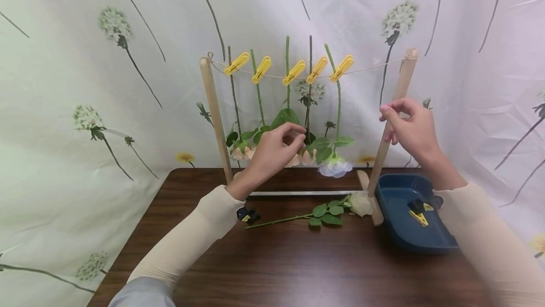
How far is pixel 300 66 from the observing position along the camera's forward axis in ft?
1.281

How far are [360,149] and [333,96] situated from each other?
0.246m

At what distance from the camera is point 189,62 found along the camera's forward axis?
1.685 feet

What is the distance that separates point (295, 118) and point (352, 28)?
0.241 m

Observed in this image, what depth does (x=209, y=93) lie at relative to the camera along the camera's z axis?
434 millimetres

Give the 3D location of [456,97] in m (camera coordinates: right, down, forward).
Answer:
(0.487, -0.166, 0.560)

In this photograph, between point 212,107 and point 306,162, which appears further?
point 306,162

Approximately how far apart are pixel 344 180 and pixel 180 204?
52.7 centimetres

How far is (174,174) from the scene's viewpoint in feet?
2.602

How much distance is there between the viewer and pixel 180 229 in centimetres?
36.2

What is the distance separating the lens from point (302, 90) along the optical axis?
501 millimetres

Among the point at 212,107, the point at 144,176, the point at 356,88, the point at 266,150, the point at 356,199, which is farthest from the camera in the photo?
the point at 144,176

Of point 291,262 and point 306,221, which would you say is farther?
point 306,221

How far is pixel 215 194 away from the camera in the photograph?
0.373 meters

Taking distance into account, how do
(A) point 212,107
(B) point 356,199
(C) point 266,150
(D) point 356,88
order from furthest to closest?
(B) point 356,199 > (D) point 356,88 > (A) point 212,107 > (C) point 266,150

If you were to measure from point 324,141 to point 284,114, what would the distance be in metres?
0.127

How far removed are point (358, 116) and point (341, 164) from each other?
153mm

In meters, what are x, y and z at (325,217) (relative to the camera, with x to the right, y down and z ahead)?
(0.146, 0.194, 0.603)

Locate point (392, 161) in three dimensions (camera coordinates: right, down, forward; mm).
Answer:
(377, 27, 675)

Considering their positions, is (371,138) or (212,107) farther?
(371,138)

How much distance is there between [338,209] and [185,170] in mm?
546

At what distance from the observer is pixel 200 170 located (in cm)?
81.7

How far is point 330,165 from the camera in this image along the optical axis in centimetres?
54.7
